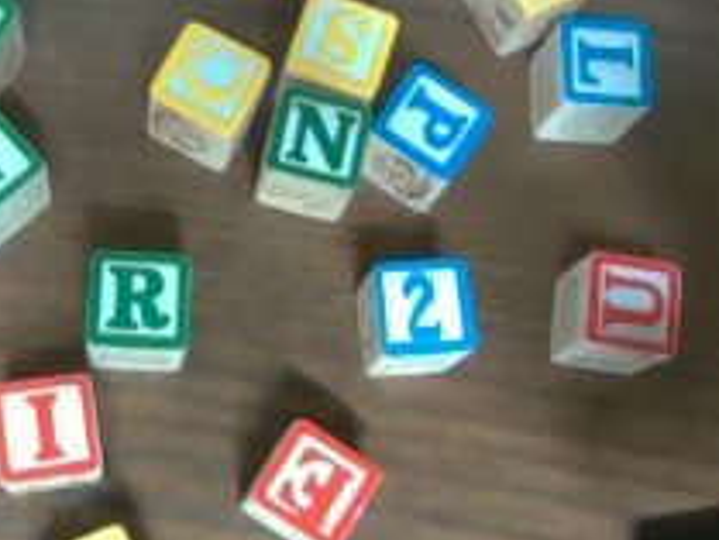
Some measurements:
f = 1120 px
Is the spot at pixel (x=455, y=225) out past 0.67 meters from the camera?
No
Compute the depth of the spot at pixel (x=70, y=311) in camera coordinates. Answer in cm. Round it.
I'd estimate 35 centimeters.
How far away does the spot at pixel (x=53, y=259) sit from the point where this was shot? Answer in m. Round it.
Close to 0.36 meters.
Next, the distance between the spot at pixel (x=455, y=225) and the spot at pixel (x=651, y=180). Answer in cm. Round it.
~7 centimeters
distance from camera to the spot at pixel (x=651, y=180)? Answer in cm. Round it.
Maybe 41 centimeters.
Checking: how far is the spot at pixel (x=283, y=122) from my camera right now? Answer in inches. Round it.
Maybe 14 inches.
